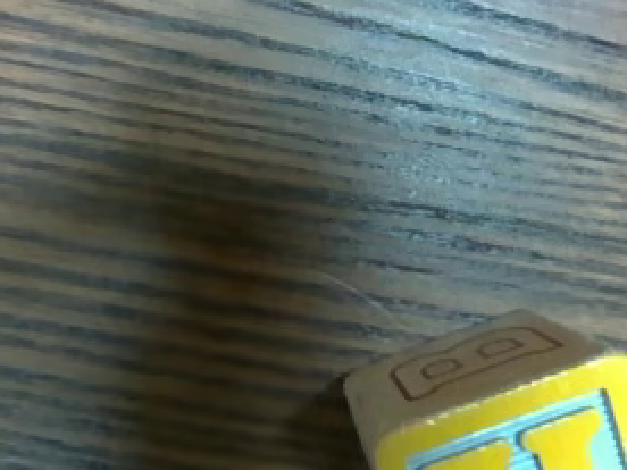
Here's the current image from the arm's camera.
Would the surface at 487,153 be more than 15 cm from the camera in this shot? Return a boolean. False
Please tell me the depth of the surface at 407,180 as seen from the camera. 10.4 cm.
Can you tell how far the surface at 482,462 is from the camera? 7.6 cm.
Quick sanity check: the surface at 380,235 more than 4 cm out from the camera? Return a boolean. True
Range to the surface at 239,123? 10.3 cm.
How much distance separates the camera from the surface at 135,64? 10.2 cm.
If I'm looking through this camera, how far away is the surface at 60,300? 10.2 cm.
